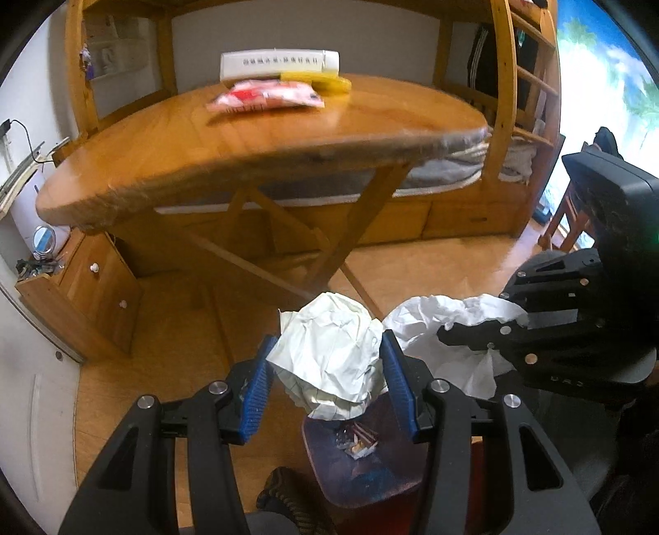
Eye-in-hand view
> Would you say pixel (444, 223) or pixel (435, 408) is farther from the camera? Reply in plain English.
The more distant is pixel (444, 223).
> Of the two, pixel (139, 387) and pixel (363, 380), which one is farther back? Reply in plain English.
The farther one is pixel (139, 387).
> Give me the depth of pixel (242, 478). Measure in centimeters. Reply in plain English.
53.3 cm from the camera.
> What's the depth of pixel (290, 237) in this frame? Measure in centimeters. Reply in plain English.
102.3 cm.
